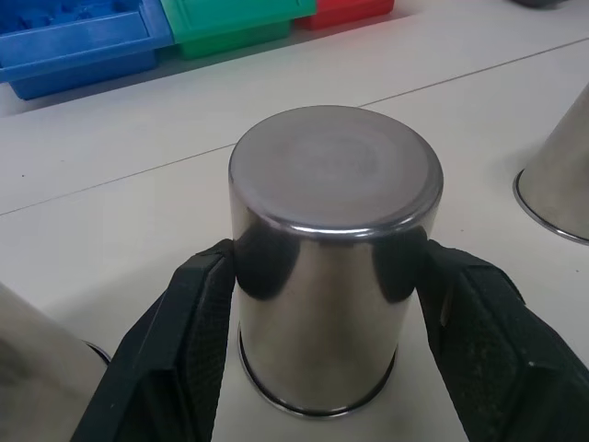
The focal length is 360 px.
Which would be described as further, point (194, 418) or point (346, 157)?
point (346, 157)

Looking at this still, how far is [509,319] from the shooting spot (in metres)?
0.06

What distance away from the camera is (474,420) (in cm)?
6.9

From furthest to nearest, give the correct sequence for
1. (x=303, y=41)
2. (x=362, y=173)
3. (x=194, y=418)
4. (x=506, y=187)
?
(x=303, y=41) > (x=506, y=187) > (x=362, y=173) > (x=194, y=418)

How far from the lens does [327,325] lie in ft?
0.29

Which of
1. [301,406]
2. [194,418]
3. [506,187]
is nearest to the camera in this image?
[194,418]

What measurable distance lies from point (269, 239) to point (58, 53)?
231mm

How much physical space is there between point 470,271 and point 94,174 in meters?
0.18

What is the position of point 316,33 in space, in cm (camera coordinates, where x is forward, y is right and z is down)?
(30.8, 1.9, -16.2)

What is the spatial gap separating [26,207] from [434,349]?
187 millimetres

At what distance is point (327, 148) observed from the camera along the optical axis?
9.4 cm

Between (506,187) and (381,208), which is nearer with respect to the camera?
(381,208)

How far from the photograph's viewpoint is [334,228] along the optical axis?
7.3 centimetres

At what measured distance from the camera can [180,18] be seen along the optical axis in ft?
0.81

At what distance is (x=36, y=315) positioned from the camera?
0.289ft

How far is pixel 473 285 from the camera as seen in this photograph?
0.07 m

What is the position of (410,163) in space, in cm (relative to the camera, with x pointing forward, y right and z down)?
(8.8, 2.8, -1.5)

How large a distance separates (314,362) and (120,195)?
0.13 metres

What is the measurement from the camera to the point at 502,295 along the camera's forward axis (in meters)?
0.07

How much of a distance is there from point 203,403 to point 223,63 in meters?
0.26

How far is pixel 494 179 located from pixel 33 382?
201 millimetres

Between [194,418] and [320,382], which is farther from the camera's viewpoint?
[320,382]

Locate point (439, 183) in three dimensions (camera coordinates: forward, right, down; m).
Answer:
(0.084, 0.034, -0.009)
